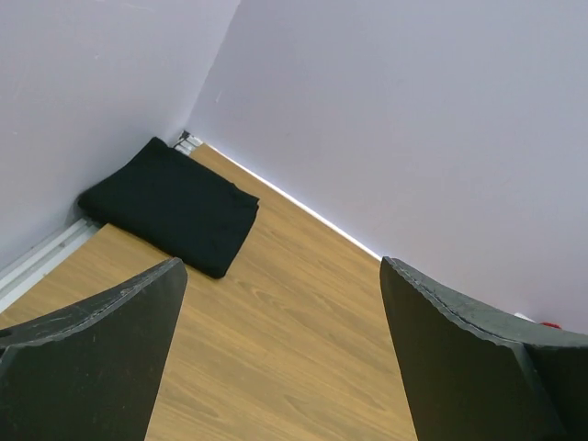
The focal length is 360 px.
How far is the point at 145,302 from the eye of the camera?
4.42 inches

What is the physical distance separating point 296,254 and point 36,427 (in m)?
0.68

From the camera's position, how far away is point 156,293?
0.12 meters

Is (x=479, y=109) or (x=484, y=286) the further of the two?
(x=484, y=286)

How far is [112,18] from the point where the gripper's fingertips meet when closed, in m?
0.37

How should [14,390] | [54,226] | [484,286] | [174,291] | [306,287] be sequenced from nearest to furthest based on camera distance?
[14,390]
[174,291]
[54,226]
[306,287]
[484,286]

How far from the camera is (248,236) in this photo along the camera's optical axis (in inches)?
27.52

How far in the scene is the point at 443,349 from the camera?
0.09m

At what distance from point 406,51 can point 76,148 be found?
58.0 centimetres

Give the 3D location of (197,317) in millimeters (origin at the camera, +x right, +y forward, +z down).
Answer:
(-144, 521, 133)

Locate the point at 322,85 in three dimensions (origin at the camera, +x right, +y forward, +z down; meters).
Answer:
(0.053, 0.737, -0.287)

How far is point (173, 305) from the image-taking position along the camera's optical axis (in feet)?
0.45

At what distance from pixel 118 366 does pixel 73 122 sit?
410mm

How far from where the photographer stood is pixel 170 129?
0.76 metres

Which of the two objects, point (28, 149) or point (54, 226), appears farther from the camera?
point (54, 226)

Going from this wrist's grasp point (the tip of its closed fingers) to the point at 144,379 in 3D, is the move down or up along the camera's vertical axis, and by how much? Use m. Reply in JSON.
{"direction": "down", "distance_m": 0.032}

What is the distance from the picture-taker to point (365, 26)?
0.66 metres

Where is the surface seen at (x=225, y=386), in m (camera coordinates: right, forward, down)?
(-0.094, 0.476, 0.214)

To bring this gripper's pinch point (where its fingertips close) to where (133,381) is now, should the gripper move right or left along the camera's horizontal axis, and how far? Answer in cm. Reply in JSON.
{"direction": "left", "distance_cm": 4.2}

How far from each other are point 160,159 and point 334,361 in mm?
483

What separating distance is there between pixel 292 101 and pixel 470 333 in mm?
751

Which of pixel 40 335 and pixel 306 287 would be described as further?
pixel 306 287

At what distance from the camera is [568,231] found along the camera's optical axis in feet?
2.58

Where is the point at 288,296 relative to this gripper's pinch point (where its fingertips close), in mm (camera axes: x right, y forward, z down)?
(-9, 501, 111)

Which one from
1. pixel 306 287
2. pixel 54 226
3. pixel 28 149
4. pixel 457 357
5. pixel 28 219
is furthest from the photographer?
pixel 306 287

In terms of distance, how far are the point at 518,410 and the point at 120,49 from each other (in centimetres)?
49.0

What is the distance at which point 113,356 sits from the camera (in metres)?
0.09
